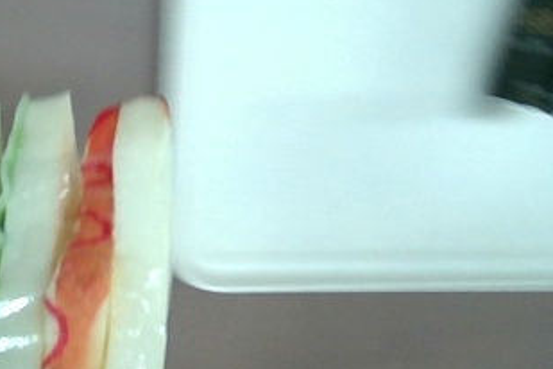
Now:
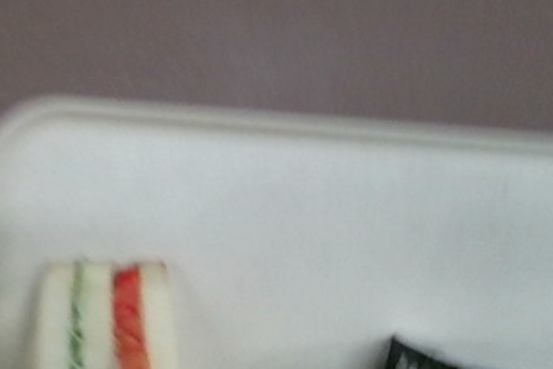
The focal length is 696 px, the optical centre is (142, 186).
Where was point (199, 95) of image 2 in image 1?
out of view
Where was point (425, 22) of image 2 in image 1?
out of view
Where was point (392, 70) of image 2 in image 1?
out of view
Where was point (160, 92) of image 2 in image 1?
out of view
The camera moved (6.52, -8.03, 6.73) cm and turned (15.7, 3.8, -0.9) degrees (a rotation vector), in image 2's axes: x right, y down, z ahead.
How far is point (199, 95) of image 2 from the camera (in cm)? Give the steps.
Match in image 1: out of view, so can't triangulate
Estimated depth ≈ 29.7 cm
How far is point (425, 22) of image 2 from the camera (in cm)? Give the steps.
Match in image 1: out of view, so can't triangulate
Estimated depth ≈ 31.4 cm
